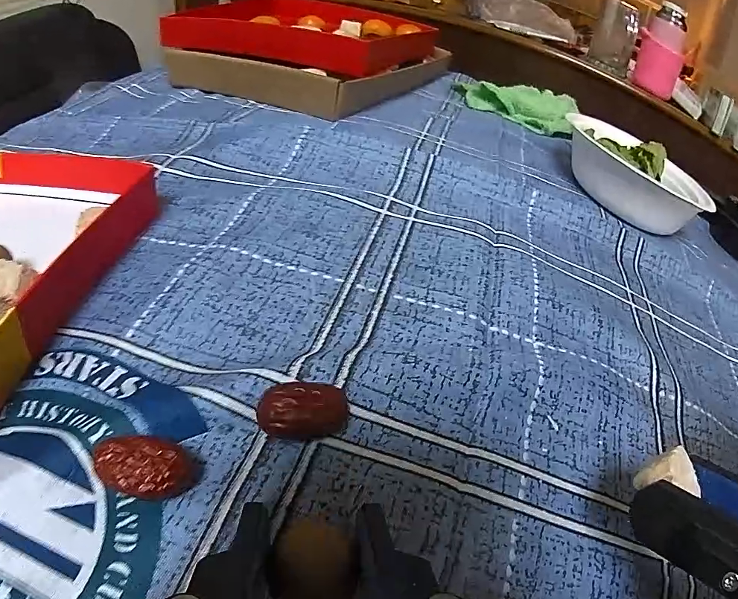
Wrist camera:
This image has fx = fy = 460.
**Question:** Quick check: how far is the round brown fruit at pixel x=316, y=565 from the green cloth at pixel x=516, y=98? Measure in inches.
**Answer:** 20.7 in.

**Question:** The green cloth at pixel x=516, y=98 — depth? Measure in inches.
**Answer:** 19.0 in.

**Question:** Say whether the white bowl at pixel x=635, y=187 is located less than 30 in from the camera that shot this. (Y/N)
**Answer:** Y.

